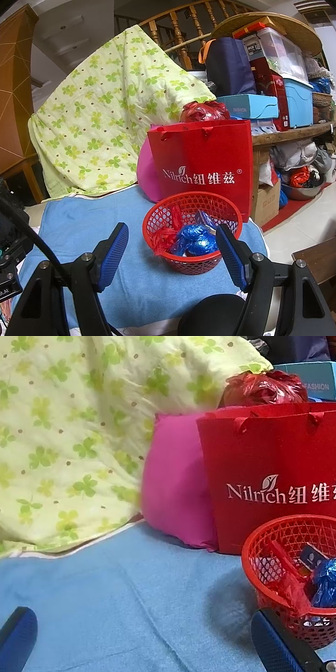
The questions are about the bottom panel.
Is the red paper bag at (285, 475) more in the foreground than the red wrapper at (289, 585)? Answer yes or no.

No.

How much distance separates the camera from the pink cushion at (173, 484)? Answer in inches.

29.8 inches.

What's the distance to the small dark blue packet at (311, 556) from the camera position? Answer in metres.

0.452 metres.

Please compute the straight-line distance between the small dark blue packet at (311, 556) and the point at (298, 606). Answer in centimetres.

17.5 centimetres.

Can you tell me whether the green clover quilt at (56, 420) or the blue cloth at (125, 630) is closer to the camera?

The blue cloth.

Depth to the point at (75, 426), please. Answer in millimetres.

1148 millimetres.

